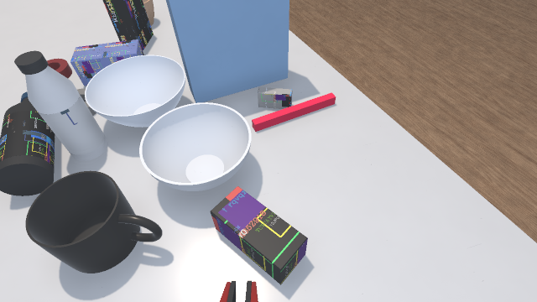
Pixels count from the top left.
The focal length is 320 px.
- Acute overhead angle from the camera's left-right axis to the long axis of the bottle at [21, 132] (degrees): 67
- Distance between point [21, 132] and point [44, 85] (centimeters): 9.6
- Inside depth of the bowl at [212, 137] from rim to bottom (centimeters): 6.4
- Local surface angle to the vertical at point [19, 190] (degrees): 0
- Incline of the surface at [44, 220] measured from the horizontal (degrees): 89
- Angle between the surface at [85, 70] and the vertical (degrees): 0
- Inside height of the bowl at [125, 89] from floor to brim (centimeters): 6.6
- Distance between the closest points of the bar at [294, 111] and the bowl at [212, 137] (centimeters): 4.7
